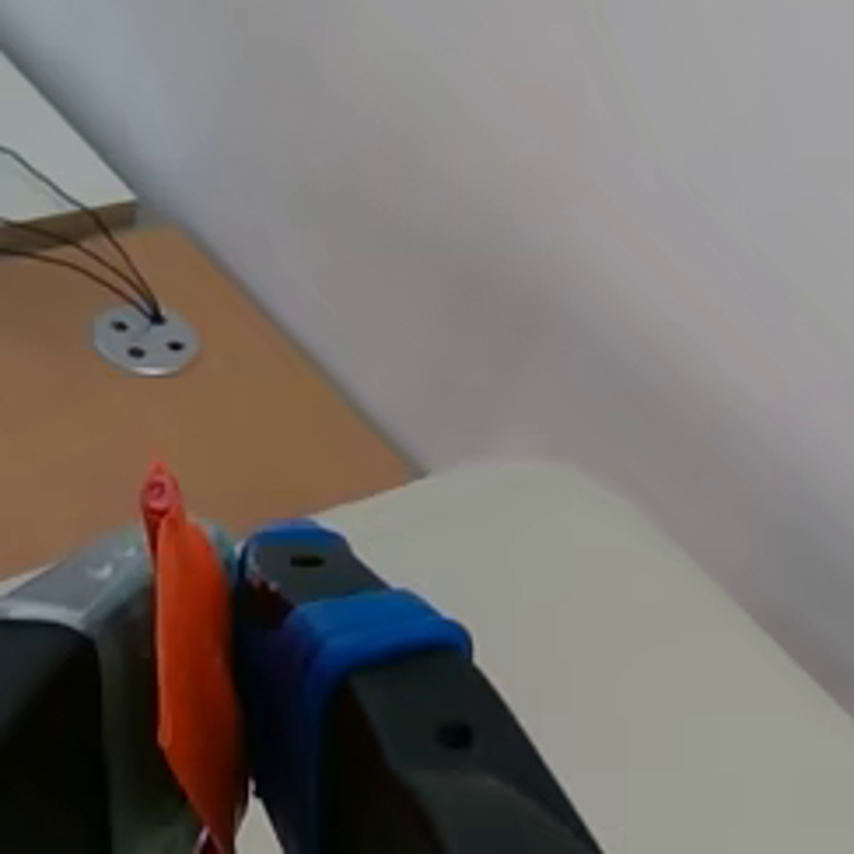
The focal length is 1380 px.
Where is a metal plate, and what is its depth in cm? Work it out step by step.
Pixel: (141, 344)
Edges: (91, 337), (196, 346)
Apparent size = √((196 − 91)² + (346 − 337)²) = 105 px
True size ≈ 7.3 cm
Depth = focal length × true size ÷ apparent size = 1380 × 7.3 ÷ 105 = 95.9 cm
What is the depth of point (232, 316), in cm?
101.0
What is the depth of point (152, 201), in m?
1.10
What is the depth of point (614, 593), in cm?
58.5
